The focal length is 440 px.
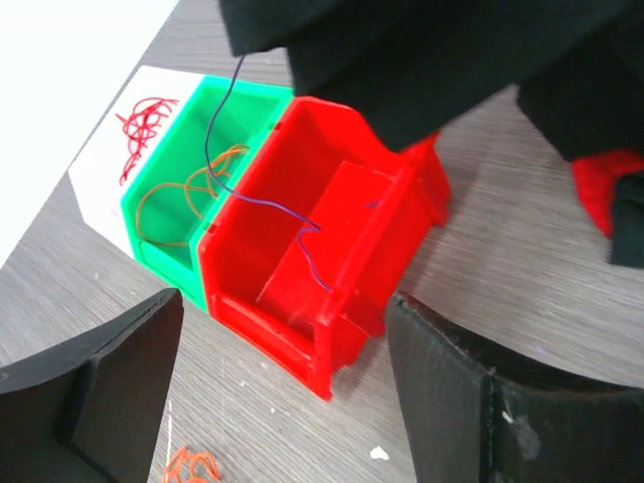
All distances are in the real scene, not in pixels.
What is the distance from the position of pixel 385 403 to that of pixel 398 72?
0.21 m

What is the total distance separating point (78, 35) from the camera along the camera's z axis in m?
0.66

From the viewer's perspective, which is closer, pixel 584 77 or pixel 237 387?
pixel 584 77

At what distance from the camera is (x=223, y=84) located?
0.37 m

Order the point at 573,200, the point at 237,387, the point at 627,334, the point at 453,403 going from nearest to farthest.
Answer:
the point at 453,403, the point at 627,334, the point at 573,200, the point at 237,387

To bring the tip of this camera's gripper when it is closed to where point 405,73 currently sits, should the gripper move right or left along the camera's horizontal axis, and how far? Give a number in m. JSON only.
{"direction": "right", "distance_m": 0.039}

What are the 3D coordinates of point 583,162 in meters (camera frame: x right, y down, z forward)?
(0.157, -0.047, 0.273)

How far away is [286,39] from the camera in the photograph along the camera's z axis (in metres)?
0.09

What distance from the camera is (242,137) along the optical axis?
40.4 centimetres

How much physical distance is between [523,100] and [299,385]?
225 mm

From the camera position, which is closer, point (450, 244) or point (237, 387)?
point (450, 244)

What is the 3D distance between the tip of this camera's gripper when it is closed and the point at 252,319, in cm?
15.6

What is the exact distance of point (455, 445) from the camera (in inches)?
3.54

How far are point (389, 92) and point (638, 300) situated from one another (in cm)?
19.8

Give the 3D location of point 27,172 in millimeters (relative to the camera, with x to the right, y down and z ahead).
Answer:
(-470, -110, 658)

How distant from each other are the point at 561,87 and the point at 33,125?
0.72m

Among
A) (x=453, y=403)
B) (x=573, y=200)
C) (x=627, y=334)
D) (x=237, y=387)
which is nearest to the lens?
(x=453, y=403)

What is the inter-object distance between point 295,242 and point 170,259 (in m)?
0.11

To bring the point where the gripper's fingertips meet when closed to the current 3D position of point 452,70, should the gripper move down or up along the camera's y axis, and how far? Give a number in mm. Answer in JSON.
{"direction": "up", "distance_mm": 68}

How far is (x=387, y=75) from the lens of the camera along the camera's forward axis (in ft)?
0.45

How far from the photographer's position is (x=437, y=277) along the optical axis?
0.30 m

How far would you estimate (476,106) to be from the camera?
133mm

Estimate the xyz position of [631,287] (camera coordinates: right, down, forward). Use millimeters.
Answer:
(169, 25, 249)

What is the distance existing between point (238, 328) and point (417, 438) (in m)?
0.21

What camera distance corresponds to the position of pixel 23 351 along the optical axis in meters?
0.48

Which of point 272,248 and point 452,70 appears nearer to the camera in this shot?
point 452,70

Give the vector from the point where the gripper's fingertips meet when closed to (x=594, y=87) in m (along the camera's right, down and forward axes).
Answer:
(0.131, -0.086, 0.047)
